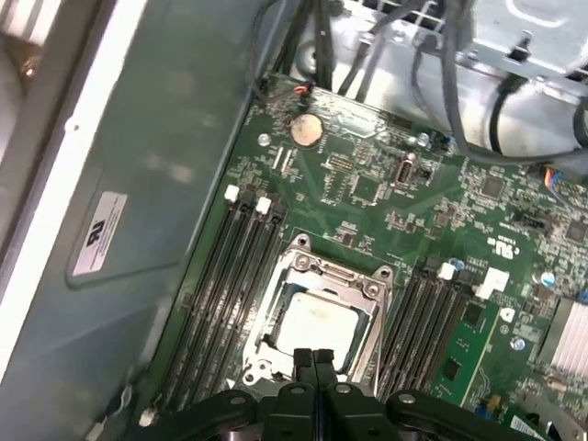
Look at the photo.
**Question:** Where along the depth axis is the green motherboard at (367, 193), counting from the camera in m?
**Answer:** 0.231 meters.

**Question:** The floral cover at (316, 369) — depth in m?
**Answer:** I can't answer that: there isn't a floral cover in the photo.

